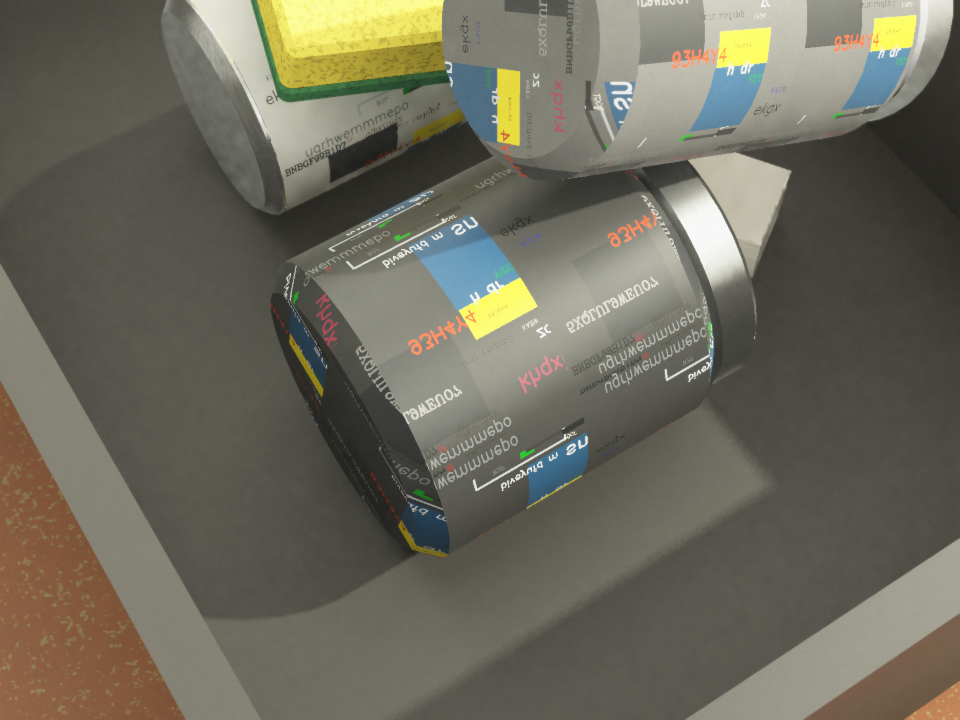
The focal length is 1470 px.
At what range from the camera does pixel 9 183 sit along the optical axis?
1.594 feet

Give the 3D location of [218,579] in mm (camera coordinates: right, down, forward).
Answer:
(-74, 62, 416)

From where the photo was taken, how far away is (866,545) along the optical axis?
1.387ft

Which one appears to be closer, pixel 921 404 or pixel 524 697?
pixel 524 697

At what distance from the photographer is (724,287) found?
38.3 centimetres

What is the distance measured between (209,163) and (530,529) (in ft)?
0.55

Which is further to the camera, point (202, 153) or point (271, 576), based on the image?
point (202, 153)

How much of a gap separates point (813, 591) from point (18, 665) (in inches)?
8.79

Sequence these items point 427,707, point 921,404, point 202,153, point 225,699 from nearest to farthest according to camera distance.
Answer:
point 225,699 → point 427,707 → point 921,404 → point 202,153

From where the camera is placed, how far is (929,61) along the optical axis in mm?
386

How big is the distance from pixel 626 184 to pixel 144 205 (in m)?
0.18

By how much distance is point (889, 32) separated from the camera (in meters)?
0.36

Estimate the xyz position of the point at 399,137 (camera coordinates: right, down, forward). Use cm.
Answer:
(-2.5, -6.9, 45.4)

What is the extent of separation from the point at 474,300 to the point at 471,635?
0.340ft

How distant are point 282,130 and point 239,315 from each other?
0.213 ft

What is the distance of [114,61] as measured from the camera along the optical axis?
0.51 m

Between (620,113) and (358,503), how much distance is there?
16.0cm

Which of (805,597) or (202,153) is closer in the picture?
(805,597)

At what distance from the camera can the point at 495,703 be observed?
399 millimetres

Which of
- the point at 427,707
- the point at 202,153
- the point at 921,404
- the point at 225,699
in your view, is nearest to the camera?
the point at 225,699

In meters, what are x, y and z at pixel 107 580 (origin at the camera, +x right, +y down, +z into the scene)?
(-0.106, 0.063, 0.419)

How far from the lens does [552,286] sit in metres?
0.36

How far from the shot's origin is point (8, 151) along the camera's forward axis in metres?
0.49
